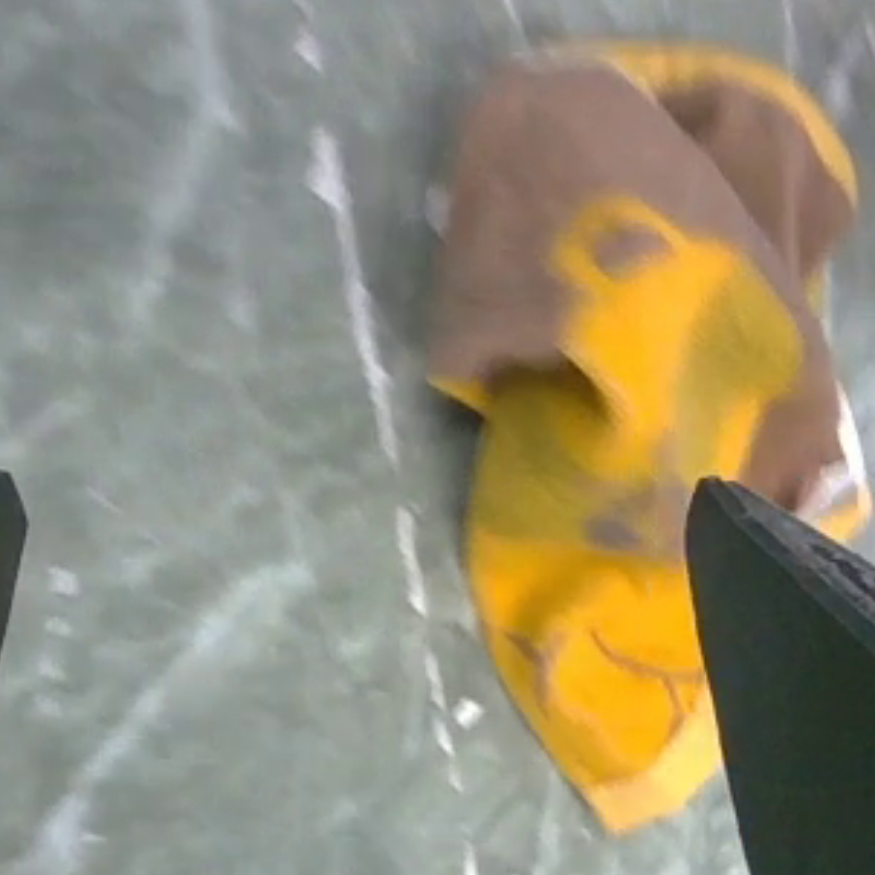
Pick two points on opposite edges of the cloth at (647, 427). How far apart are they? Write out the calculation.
Physical size ≈ 24.4 cm
Endpoints: (631, 45), (665, 812)
Size in the image = √((665 - 631)² + (812 - 45)²) = 768 px
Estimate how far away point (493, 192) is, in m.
0.34
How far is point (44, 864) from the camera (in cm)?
30.3
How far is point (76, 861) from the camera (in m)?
0.31
